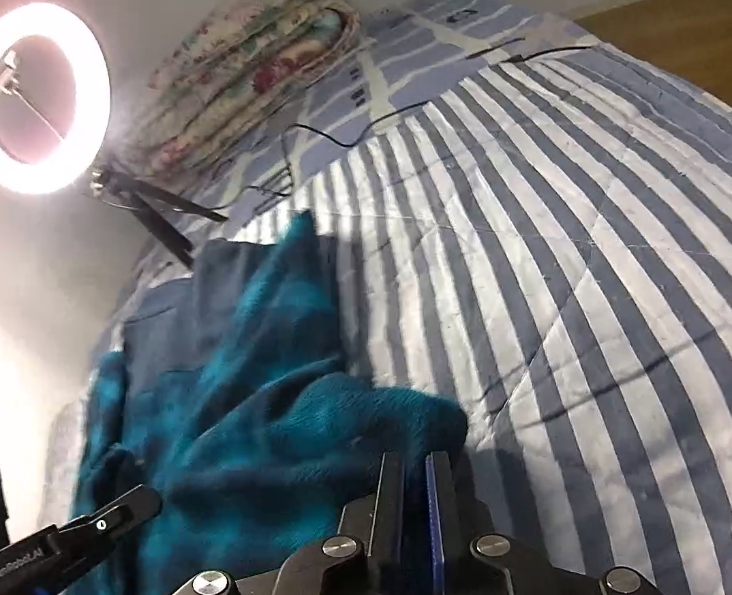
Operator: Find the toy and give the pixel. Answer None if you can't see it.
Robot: None
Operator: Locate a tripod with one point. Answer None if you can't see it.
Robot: (157, 223)
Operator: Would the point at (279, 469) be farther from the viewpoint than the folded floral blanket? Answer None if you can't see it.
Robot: No
